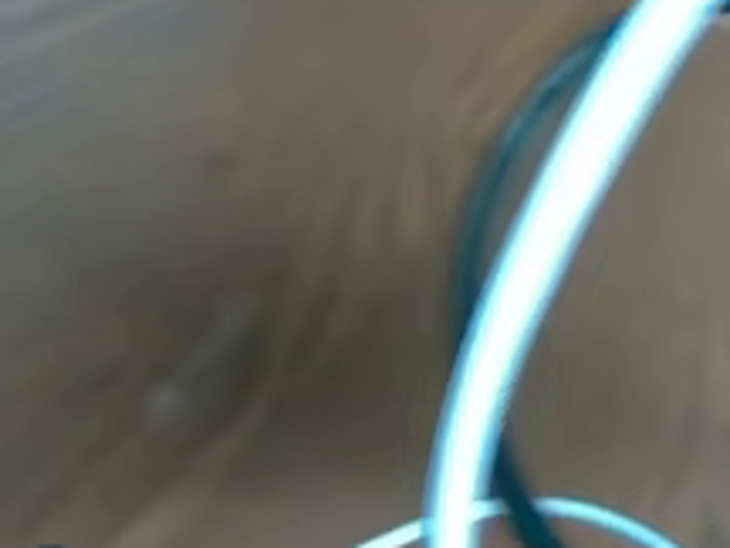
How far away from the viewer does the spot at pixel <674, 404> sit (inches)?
About 20.4 in from the camera.
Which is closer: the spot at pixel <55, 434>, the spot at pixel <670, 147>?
That's the spot at pixel <55, 434>.
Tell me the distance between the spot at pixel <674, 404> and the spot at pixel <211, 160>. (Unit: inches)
It's about 10.5 in.
